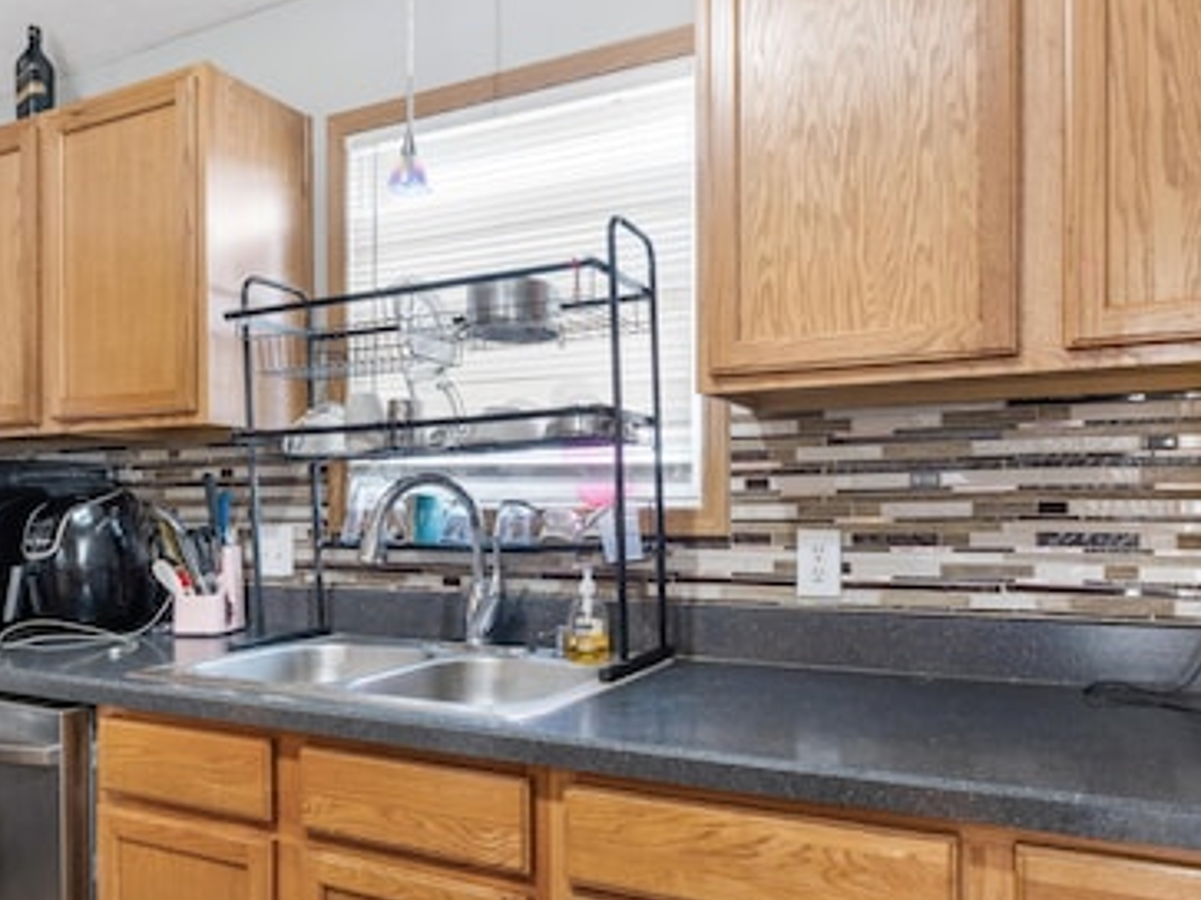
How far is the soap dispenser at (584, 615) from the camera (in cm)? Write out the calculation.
Edge pixels: (587, 565), (586, 665)
True span ≈ 17.3 cm
Apparent span = √((587 − 586)² + (665 − 565)²) = 100 px
Focal length ≈ 990 px
Depth = focal length × true span ÷ apparent span = 990 × 17.3 ÷ 100 = 171.3 cm
